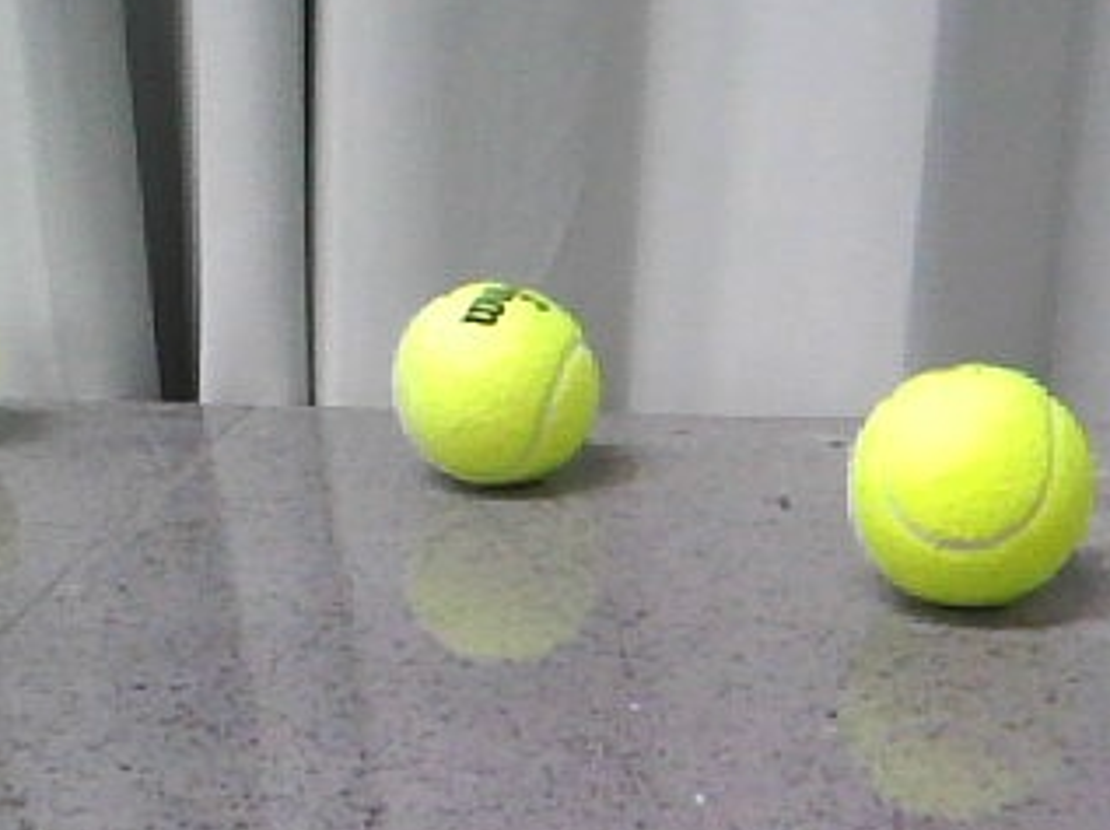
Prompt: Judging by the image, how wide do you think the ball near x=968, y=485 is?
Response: ~67 mm

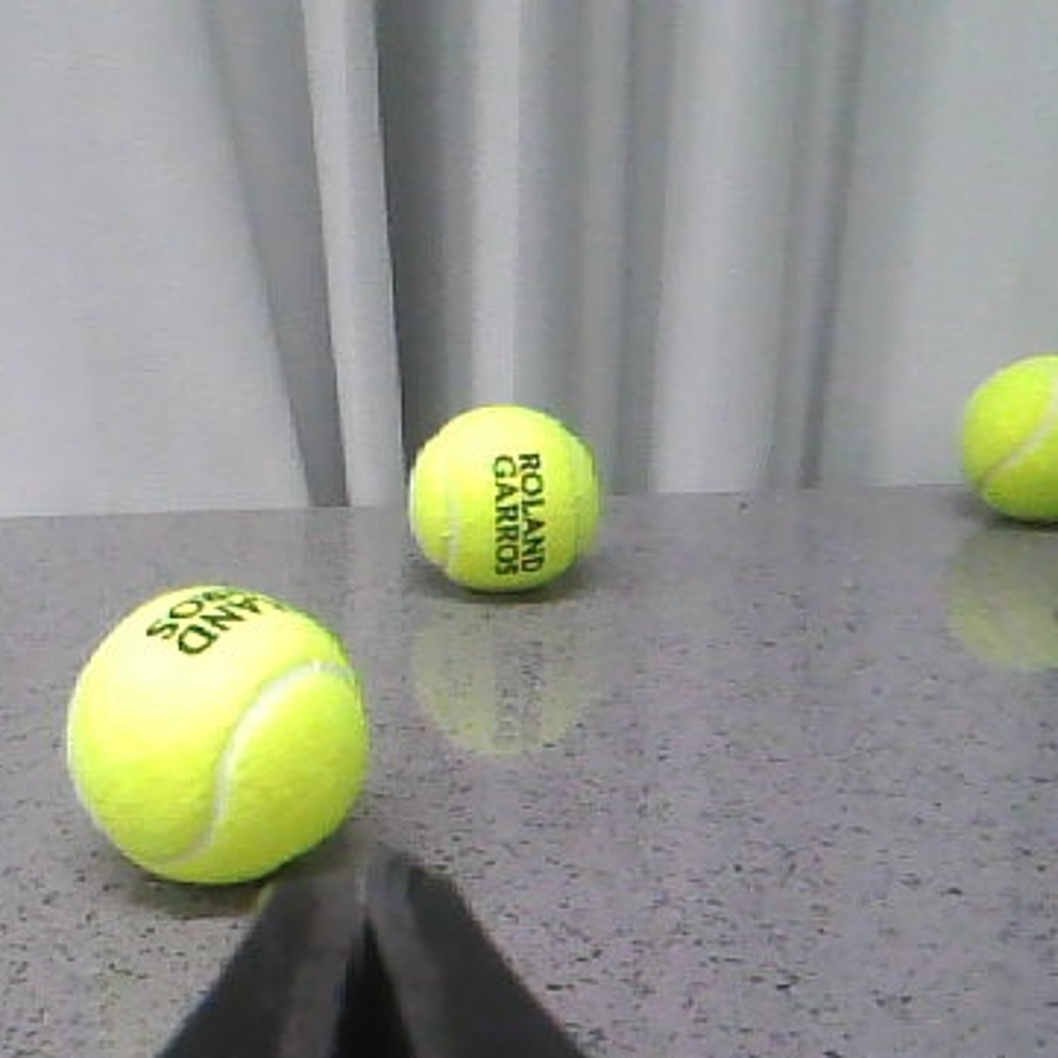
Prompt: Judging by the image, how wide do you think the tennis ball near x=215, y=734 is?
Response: ~67 mm

